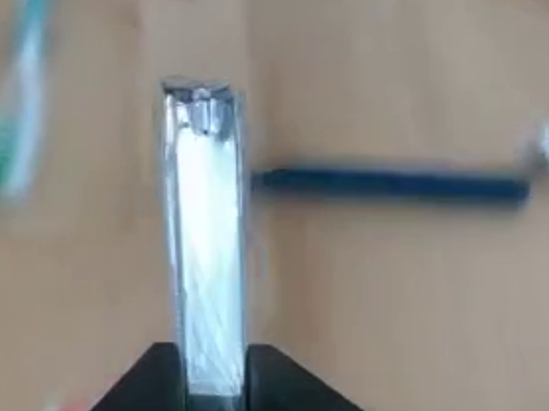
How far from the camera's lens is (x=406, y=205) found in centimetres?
23.7

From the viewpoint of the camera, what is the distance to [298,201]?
23.3cm

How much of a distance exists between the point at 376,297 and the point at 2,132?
14.8 cm

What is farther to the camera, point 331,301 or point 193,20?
point 193,20

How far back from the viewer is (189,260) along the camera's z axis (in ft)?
0.372

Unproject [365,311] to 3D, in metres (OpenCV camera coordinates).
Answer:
(0.028, 0.035, 0.213)

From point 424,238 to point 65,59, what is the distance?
15.6 cm

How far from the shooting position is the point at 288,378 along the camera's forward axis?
89 millimetres

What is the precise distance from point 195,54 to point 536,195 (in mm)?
139

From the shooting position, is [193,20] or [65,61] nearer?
[65,61]

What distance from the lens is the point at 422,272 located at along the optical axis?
224 mm

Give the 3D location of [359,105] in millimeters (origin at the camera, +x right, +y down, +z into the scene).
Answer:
(31, -38, 260)

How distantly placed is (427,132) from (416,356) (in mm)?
90

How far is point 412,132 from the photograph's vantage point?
0.256m

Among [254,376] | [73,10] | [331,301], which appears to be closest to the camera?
[254,376]

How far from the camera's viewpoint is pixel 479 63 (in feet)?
0.915

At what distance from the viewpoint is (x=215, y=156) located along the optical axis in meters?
0.120

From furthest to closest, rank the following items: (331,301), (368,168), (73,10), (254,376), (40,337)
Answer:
1. (73,10)
2. (368,168)
3. (331,301)
4. (40,337)
5. (254,376)

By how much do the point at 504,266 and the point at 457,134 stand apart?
0.056 metres

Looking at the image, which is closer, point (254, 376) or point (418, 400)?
point (254, 376)

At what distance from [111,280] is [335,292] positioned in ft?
0.244

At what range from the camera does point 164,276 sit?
21.0cm

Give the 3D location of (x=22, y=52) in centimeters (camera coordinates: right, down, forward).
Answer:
(-10.3, -6.3, 25.4)
